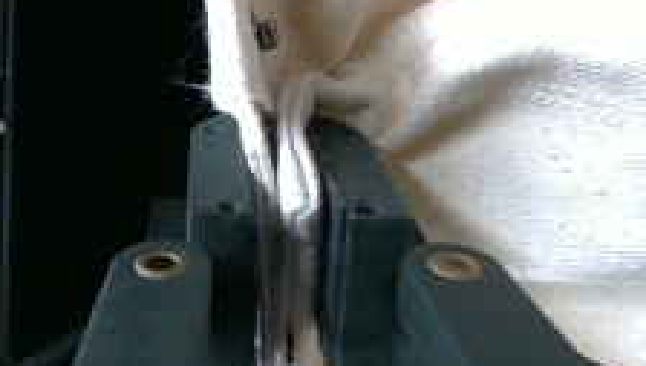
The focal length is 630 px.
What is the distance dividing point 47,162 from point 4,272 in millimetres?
241

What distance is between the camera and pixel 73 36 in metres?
1.127

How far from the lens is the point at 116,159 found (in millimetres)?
1240

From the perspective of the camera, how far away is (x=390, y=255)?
0.084 m

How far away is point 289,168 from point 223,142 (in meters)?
0.013

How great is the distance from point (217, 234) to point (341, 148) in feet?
0.090

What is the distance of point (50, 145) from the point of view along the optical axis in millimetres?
1167

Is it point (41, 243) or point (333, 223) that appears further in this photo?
point (41, 243)

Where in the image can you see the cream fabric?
[529,70]

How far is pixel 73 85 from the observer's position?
1.155 meters

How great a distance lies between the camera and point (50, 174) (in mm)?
1184

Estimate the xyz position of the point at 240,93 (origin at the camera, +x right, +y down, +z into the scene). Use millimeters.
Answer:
(-13, -14, 94)

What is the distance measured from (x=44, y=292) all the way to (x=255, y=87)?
4.280ft

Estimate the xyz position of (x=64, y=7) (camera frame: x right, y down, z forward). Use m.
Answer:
(-0.486, -0.331, 1.104)

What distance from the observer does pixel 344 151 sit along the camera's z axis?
0.324 feet

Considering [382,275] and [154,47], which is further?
[154,47]

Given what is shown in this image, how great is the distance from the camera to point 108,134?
121.7 cm
